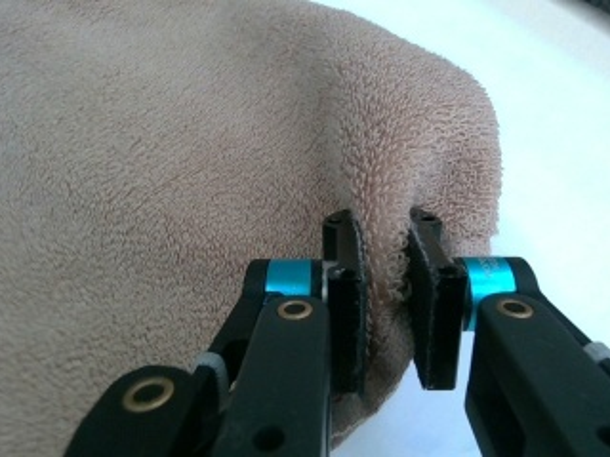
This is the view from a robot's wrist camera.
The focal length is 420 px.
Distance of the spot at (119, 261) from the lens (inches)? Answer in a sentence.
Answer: The distance between the lens and the spot at (119, 261) is 5.8 in.
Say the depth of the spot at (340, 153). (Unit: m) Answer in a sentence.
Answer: The spot at (340, 153) has a depth from the camera of 0.119 m.
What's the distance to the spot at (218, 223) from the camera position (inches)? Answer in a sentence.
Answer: Relative to the camera, the spot at (218, 223) sits at a depth of 5.9 in.
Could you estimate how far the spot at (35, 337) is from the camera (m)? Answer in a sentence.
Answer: Looking through the camera, the spot at (35, 337) is about 0.127 m away.
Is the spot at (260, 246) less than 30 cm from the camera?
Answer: yes
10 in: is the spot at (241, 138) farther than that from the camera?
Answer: no
